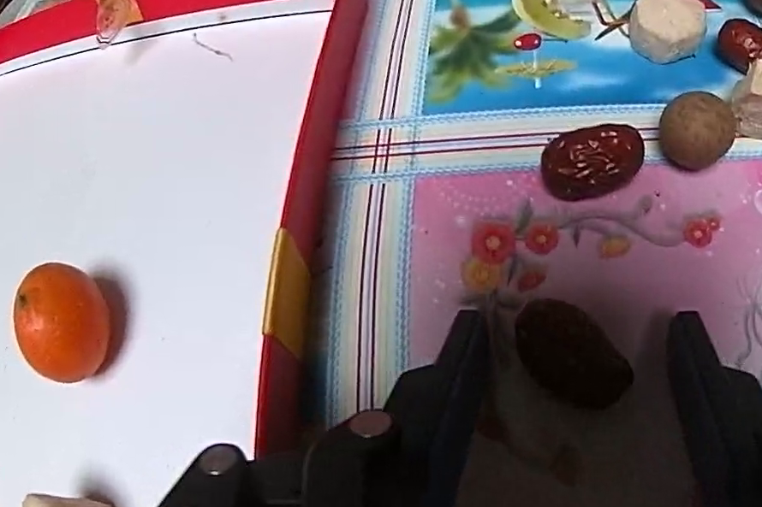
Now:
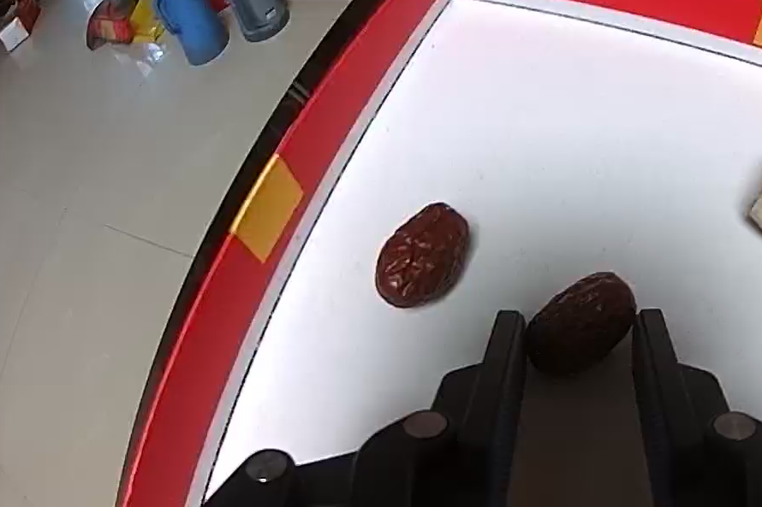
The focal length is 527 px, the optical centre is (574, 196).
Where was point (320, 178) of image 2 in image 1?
out of view
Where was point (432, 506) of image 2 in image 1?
on the gripper
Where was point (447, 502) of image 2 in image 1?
on the gripper
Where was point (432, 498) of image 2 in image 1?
on the gripper
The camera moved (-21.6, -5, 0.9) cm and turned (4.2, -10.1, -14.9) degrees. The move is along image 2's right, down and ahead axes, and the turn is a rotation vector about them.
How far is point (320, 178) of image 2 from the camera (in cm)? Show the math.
Same point in image 1: out of view, so can't triangulate
Depth by eye ≈ 13.8 cm
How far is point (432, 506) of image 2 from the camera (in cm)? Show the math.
Same point in image 1: it moves with the camera, so can't triangulate
Depth by eye ≈ 6.3 cm
